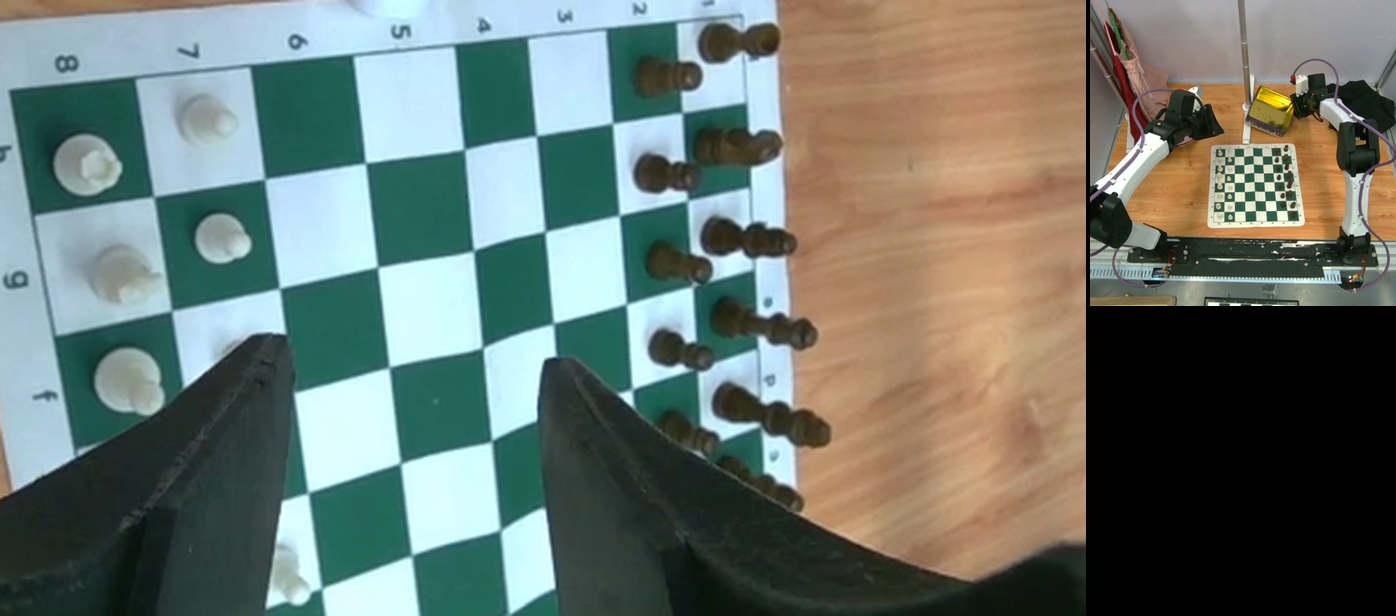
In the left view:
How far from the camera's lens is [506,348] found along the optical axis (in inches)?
15.20

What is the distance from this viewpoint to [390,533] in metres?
0.370

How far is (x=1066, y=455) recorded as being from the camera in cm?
64.4

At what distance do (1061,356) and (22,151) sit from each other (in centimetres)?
57.9

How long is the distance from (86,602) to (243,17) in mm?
278

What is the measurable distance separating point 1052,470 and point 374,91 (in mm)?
497

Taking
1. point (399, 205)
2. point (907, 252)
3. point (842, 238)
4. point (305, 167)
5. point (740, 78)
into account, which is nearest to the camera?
point (305, 167)

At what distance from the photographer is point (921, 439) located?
1.825 feet

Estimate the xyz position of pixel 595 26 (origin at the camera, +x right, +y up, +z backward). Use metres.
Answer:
(0.020, 0.109, -0.386)

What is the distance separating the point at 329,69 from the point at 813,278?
0.262m

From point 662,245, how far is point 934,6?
20.9cm

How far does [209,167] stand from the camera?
30.7cm

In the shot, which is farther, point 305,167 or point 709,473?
point 305,167

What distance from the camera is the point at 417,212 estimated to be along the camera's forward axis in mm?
354

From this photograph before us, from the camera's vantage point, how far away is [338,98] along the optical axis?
329mm

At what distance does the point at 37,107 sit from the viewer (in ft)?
0.896

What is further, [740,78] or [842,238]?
[842,238]

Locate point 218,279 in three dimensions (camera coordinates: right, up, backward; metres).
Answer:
(-0.106, 0.009, -0.315)

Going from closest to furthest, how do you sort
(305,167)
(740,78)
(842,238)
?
(305,167) → (740,78) → (842,238)

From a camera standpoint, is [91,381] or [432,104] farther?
[432,104]

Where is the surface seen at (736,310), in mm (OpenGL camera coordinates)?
(81, 0, -443)

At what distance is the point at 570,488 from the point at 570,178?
0.284 metres

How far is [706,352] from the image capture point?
0.416m
